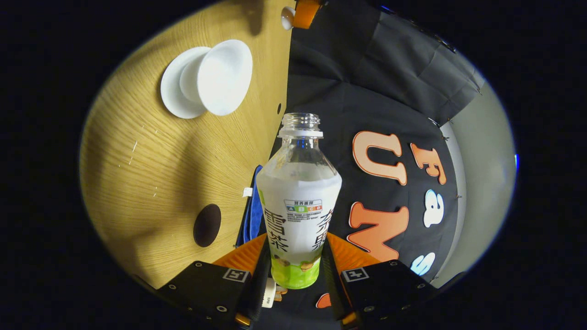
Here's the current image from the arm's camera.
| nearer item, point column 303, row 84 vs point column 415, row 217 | Point column 415, row 217. |
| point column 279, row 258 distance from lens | 10.4 centimetres. |
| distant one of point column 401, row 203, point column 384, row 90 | Point column 384, row 90. |
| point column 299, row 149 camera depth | 9.0 centimetres. |
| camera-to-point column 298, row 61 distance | 64.9 centimetres. |
